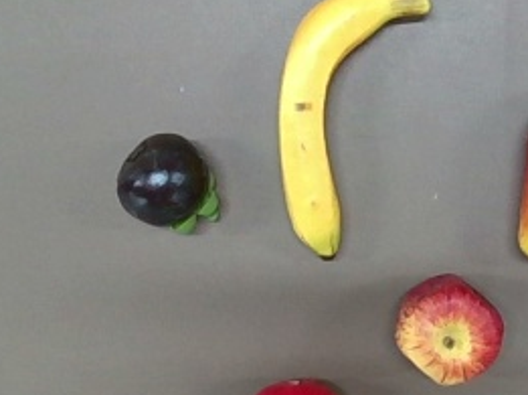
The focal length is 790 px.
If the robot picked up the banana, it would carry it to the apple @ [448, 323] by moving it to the right in the frame.
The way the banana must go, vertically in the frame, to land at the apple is down.
